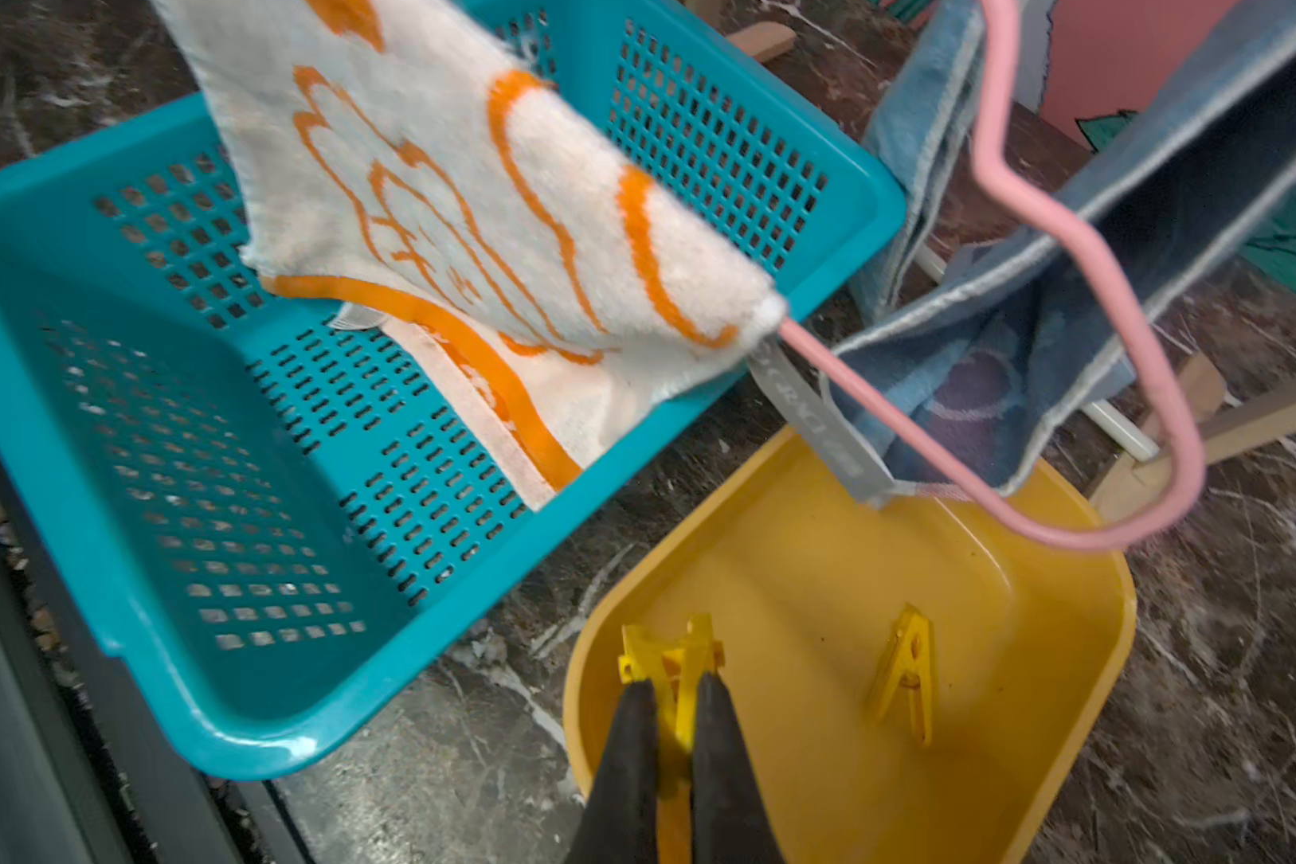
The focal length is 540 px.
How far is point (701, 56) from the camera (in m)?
0.309
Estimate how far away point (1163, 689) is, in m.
0.286
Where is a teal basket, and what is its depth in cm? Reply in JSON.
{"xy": [283, 523], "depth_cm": 24.3}
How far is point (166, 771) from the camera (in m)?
0.228
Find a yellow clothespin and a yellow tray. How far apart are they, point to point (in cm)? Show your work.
Yellow clothespin: pixel (905, 670), depth ≈ 26.1 cm
Yellow tray: pixel (804, 570), depth ≈ 28.6 cm
Difference across the image ≈ 5.7 cm
Depth difference = 28.6 − 26.1 = 2.5 cm
Distance = √(difference across the image² + depth difference²) = √(5.7² + 2.5²) = 6.2 cm
